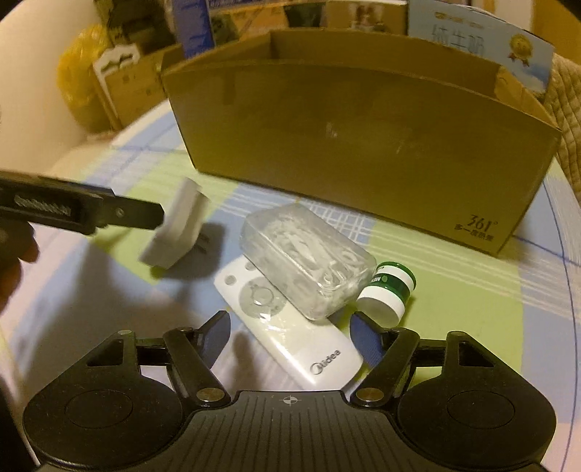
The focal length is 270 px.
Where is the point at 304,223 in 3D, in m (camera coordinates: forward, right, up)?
(0.193, 0.010, 0.020)

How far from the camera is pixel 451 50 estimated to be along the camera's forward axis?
0.720 feet

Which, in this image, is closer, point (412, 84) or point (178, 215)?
point (412, 84)

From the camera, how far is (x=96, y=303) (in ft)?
0.65

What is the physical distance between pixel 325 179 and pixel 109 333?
0.22 m

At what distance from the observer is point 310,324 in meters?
0.16

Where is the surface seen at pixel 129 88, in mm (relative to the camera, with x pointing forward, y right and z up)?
(932, -755, 764)

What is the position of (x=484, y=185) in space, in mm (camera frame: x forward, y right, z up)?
(151, 136, 46)

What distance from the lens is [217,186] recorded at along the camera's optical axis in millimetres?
280

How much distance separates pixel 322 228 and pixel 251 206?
9.1 cm

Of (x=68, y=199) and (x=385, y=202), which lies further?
(x=385, y=202)

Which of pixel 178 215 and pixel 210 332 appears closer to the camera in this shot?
pixel 210 332

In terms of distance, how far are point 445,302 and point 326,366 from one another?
10.2 centimetres

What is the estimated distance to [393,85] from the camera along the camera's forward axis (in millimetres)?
134

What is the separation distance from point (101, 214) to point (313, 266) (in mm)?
130

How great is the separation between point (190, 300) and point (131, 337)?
0.12m

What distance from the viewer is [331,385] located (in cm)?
13.7

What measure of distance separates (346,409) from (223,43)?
60.1cm

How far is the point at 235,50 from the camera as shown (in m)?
0.27

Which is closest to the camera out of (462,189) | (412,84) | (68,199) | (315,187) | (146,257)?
(68,199)

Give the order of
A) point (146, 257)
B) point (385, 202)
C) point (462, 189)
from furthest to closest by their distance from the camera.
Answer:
point (385, 202)
point (146, 257)
point (462, 189)

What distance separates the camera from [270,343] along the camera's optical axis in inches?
6.18

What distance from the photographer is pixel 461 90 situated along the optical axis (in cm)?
11.3
